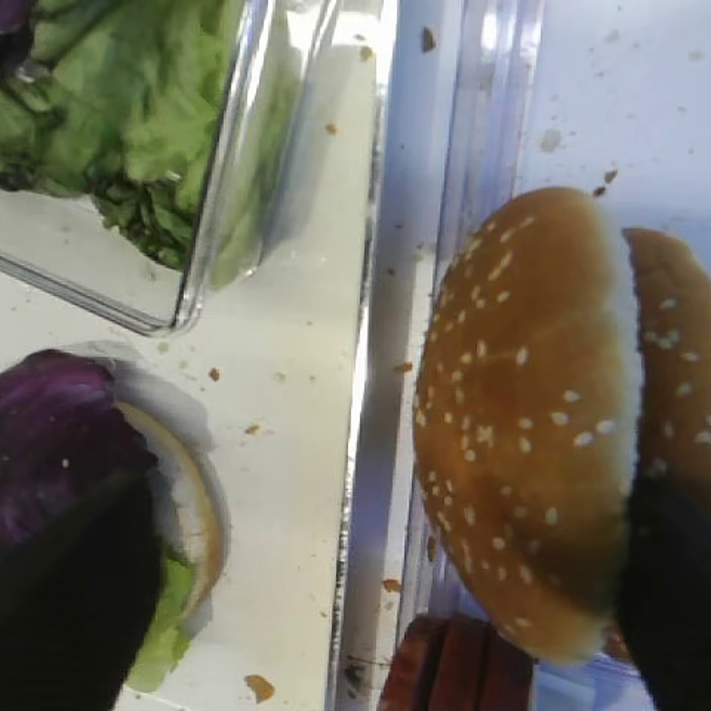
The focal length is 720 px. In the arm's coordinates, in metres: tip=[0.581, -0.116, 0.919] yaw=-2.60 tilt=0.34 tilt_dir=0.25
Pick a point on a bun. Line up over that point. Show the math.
Bun: at (526, 403)
Where the gripper would land: (427, 462)
Offset right in the picture ≈ 0.020 m
Offset up in the picture ≈ 0.021 m
Picture right, in the arm's axes = (cos(yaw), sin(yaw)) = (cos(-2.60), sin(-2.60)) = (-0.857, -0.516)
Picture up, in the arm's axes = (-sin(yaw), cos(yaw)) = (0.516, -0.857)
Move = offset right * picture right + offset up * picture up = 0.020 * (-0.857, -0.516) + 0.021 * (0.516, -0.857) = (-0.006, -0.028) m
Target = tip + move = (0.581, -0.116) + (-0.006, -0.028) = (0.575, -0.144) m
Length of the move = sqrt((-0.006)^2 + (-0.028)^2) = 0.029 m
Lined up before the move (within 0.02 m)? 0.029 >= 0.02, so no
